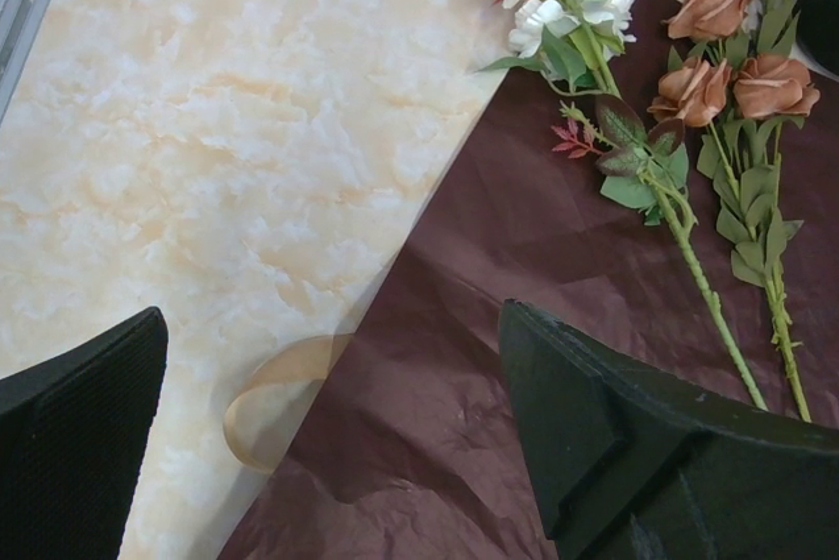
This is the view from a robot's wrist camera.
If you subtract the horizontal image position of the tan ribbon located at 304,361 from that of the green stem located at 681,233, measured from the left edge, is the result positive?
Answer:
Yes.
If you covered the right half of this photo with your hand, would most of the green stem located at 681,233 still be visible?
Answer:
No.
